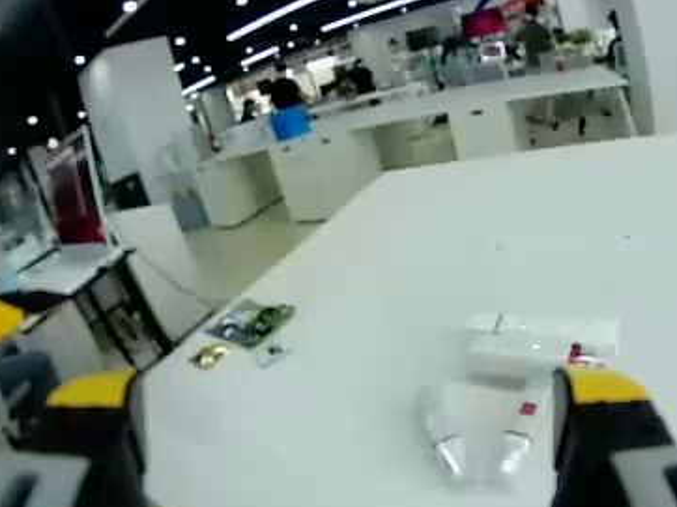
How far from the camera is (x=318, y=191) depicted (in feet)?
10.152

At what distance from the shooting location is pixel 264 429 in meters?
0.437

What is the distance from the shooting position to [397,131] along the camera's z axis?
11.229 ft

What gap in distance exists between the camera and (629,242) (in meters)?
0.499

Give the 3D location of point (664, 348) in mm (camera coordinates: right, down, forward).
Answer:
(354, 121, 311)

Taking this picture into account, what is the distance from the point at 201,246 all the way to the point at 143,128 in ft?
5.467

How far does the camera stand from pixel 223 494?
1.154 feet

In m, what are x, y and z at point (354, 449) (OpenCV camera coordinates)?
(0.015, 0.207, 0.374)

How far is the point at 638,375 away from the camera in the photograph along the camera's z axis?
0.999 ft

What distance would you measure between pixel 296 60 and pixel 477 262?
4.990 metres

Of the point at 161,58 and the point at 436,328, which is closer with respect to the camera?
the point at 436,328

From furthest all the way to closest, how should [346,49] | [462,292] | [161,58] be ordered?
[346,49] → [161,58] → [462,292]

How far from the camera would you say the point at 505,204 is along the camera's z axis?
0.786 metres

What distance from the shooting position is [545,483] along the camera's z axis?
259mm

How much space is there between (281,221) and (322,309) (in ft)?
9.862

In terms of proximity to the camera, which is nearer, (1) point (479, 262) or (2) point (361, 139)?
(1) point (479, 262)

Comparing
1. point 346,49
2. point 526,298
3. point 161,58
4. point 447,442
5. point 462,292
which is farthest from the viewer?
point 346,49

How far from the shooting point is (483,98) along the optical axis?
2.319 m

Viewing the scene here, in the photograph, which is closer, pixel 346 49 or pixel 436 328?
pixel 436 328

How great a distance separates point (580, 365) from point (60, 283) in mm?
822

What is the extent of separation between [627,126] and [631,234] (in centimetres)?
206.1

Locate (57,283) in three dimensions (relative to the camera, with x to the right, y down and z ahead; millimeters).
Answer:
(-545, 78, 618)

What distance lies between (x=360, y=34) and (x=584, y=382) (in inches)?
214.91
